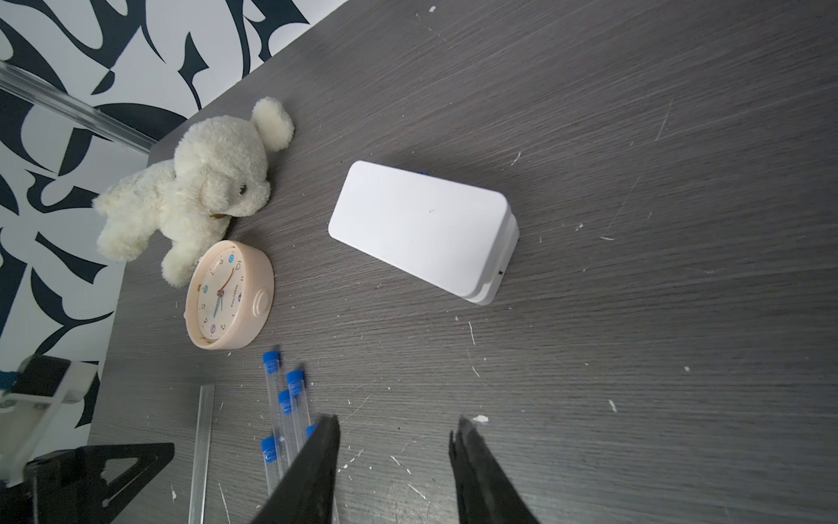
The side-to-side move that centers the gripper on the white box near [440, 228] is 0.02 m to the right.
Reaching the cream plush toy means the fingers travel 0.23 m to the left, 0.01 m up and 0.24 m forward.
In tool coordinates, the vertical delta from the gripper's pointing axis to the white box is 0.02 m up.
From the hand's current position, the clock is to the left.
Only counting the approach direction, the white box is forward of the fingertip plane by 0.12 m.
